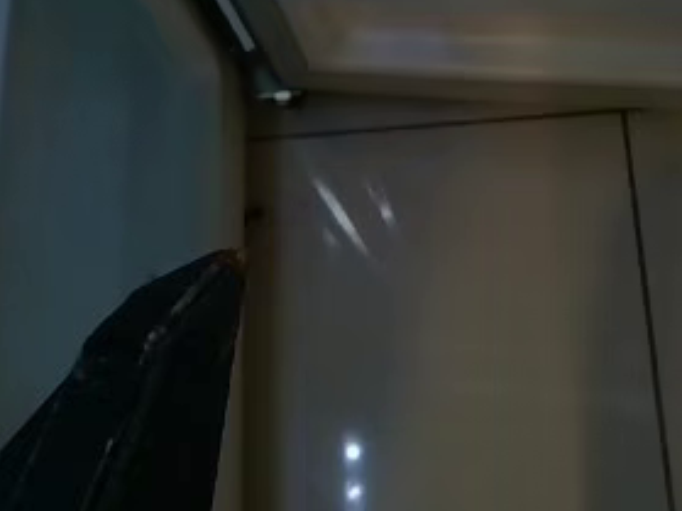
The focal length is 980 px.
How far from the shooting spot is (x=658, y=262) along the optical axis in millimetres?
661

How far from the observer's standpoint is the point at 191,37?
55.0cm

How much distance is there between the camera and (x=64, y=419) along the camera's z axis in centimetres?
8.2

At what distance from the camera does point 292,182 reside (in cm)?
68.1

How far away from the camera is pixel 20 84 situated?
36.9cm

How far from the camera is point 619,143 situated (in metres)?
0.698

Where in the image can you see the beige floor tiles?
(443,319)
